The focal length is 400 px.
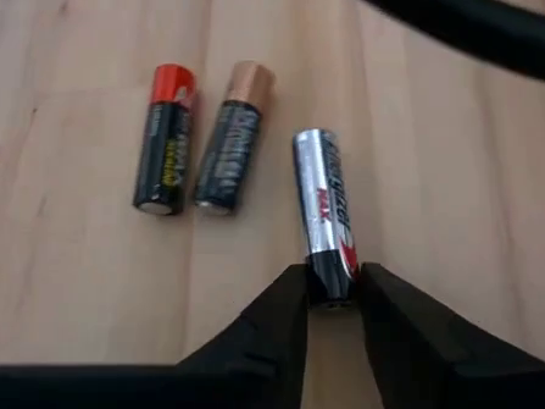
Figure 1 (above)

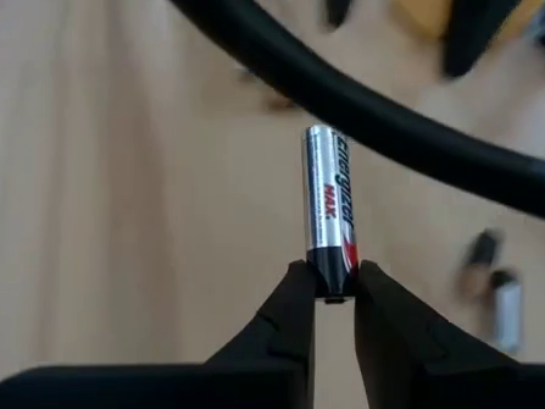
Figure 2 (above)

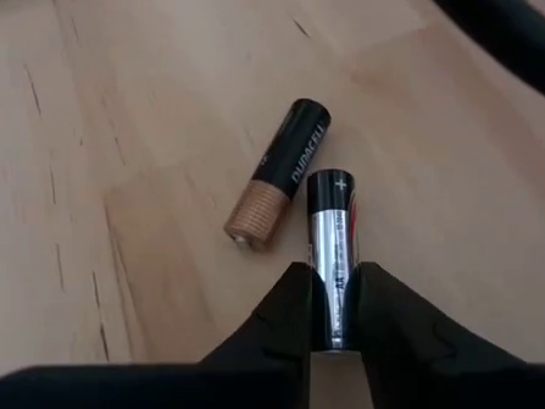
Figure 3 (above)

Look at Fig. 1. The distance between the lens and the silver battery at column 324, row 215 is 4 in.
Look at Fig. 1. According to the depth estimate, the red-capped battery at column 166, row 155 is 5 in from the camera.
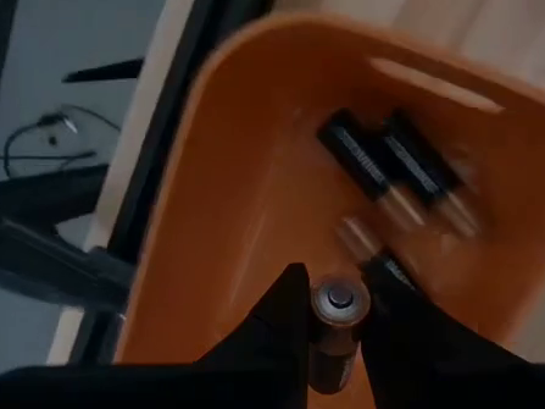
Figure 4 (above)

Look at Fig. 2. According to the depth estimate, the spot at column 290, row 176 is 9 in from the camera.
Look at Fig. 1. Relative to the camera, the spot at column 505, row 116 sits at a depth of 4 in.
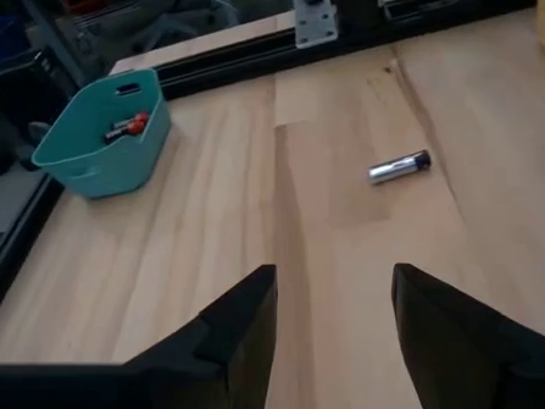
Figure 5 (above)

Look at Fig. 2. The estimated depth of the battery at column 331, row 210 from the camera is 4 in.
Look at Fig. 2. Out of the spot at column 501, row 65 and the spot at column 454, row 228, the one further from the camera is the spot at column 501, row 65.
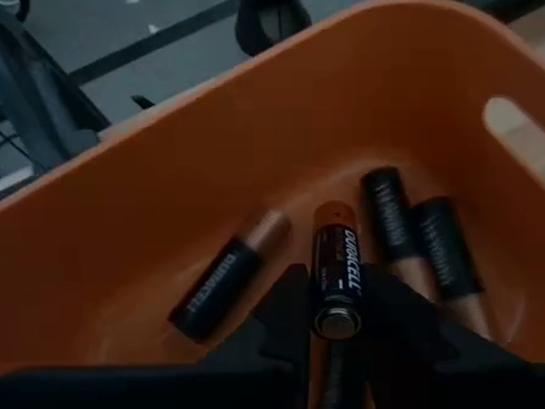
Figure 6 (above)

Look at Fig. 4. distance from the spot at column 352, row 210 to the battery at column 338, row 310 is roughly 3 in
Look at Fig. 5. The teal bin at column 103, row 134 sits 19 in from the camera.
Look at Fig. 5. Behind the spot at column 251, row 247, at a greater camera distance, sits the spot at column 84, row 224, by 3 in.
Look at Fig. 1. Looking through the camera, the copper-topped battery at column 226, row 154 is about 4 in away.
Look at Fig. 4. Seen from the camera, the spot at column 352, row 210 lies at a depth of 6 in.
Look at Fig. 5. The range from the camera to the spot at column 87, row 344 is 12 in.
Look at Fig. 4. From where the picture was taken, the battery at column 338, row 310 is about 3 in away.
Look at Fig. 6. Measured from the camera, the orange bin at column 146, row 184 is 4 in away.
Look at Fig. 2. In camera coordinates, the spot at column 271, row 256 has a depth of 8 in.
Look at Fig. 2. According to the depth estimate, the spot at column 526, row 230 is 10 in from the camera.
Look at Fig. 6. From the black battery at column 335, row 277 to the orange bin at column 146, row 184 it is 2 in.
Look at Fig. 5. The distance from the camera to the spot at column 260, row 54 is 20 in.
